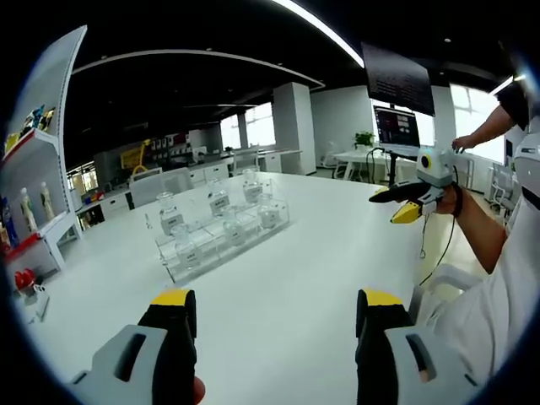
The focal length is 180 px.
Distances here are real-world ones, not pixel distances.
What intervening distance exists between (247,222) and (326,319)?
280 mm

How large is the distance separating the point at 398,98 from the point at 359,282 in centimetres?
93.7

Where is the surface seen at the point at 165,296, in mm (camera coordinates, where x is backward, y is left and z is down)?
(-82, 66, 54)

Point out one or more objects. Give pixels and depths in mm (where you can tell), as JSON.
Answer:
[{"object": "clear reagent rack", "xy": [220, 238]}, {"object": "white worktop", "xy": [294, 287], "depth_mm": 270}]

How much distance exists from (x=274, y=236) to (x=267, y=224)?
0.04m

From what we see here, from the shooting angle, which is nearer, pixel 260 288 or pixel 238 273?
pixel 260 288

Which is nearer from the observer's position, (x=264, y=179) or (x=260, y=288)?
(x=260, y=288)

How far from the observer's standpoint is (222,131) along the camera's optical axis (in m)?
5.34

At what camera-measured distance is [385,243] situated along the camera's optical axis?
0.34 meters

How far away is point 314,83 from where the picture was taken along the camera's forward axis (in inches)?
155.34

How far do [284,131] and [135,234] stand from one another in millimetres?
4177

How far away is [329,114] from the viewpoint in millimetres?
4415

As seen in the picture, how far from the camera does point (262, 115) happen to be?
4.97 m

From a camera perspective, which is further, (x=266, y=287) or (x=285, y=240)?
(x=285, y=240)

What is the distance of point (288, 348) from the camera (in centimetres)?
16.5

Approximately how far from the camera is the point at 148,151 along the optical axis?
4143 millimetres

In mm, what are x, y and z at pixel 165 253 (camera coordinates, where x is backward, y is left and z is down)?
(-300, 222, 96)

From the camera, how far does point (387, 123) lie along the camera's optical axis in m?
0.77
